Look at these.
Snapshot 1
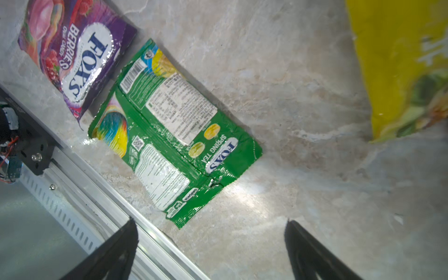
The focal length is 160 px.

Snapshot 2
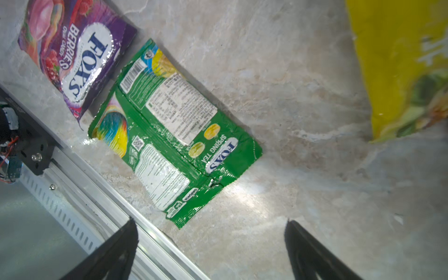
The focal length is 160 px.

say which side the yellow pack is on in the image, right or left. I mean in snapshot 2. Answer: right
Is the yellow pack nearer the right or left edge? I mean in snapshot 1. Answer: right
